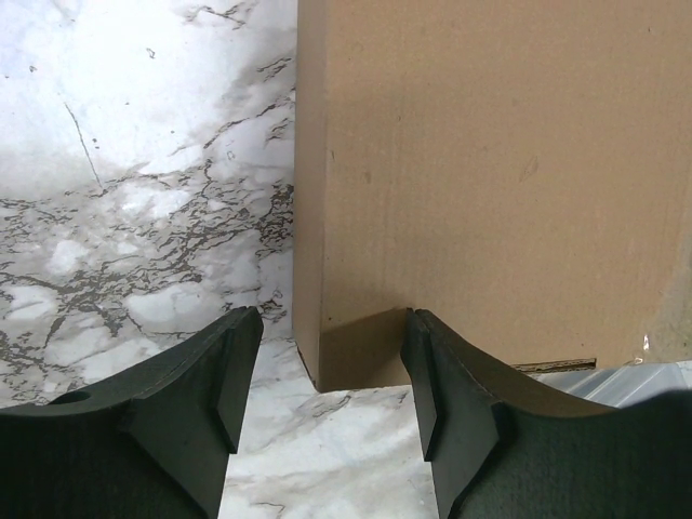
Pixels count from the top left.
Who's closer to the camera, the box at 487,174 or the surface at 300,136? box at 487,174
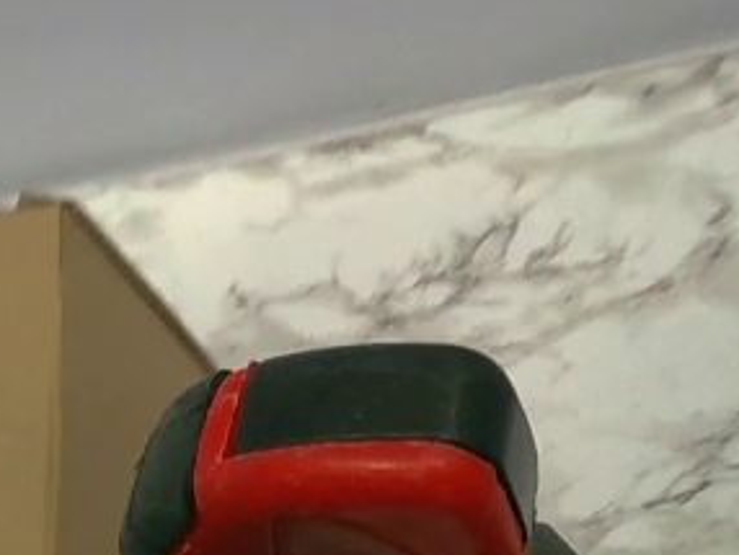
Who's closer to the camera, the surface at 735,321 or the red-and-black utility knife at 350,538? red-and-black utility knife at 350,538
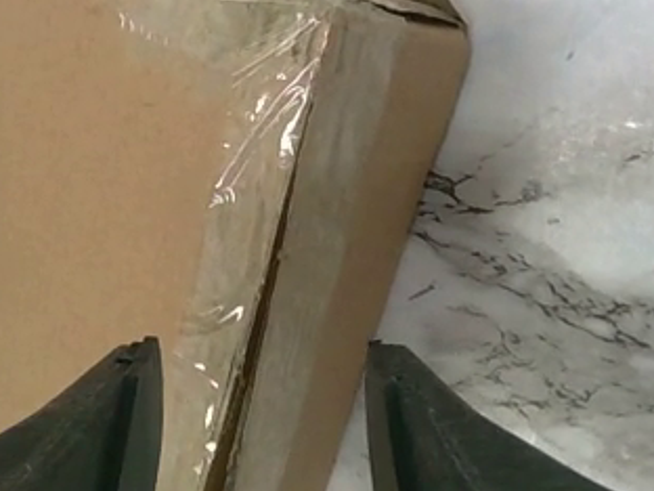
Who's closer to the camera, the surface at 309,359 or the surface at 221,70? surface at 221,70
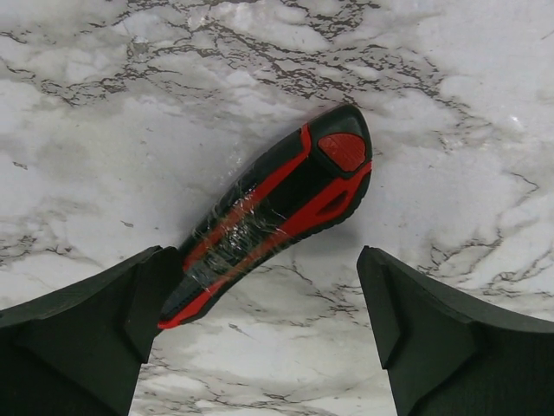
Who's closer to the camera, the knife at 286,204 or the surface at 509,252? knife at 286,204
